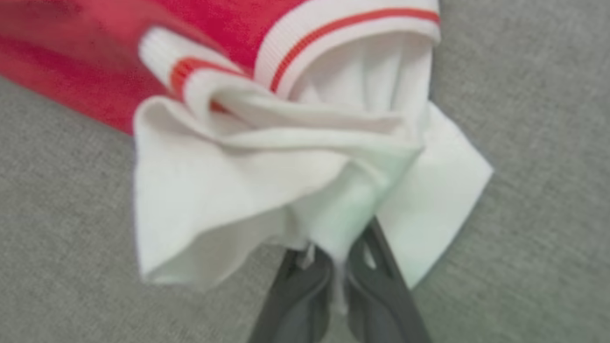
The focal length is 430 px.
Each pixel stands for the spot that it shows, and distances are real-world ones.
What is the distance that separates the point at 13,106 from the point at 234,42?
0.271ft

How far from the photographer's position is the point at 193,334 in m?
0.125

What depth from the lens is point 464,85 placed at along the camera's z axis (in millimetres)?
134

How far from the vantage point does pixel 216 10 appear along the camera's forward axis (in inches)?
5.73

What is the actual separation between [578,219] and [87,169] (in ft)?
0.499

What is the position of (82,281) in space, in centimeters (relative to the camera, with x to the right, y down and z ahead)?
(-6.8, 3.4, 13.4)

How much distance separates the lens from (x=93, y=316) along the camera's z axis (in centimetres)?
13.0

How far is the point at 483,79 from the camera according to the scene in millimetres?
132

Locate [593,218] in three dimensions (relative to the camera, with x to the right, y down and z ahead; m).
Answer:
(0.080, 0.013, 0.111)

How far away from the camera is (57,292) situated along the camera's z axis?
0.134 m

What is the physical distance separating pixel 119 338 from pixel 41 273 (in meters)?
0.034

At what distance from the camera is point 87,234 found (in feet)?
0.452

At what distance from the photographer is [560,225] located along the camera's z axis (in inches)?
4.44

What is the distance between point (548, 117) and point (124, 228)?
0.443 feet

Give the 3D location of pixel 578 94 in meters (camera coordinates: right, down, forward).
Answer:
(0.083, -0.023, 0.124)

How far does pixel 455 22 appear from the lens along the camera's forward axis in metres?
0.142
